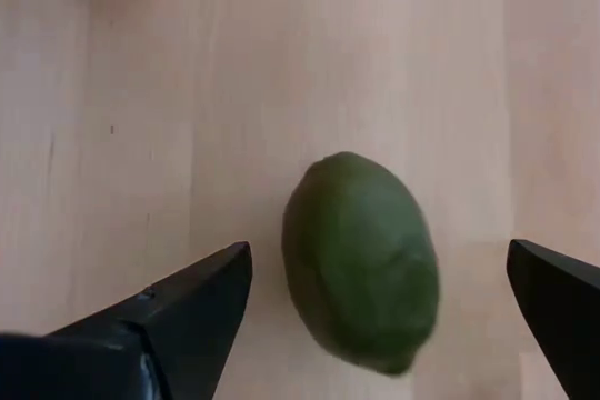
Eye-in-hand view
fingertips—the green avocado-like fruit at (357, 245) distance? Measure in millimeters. 7 mm
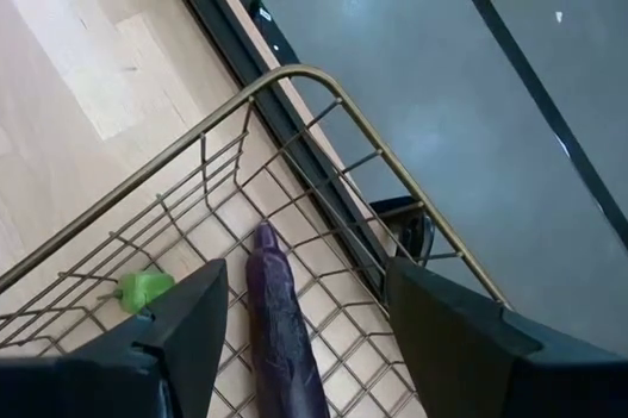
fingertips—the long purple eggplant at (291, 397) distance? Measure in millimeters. 149 mm
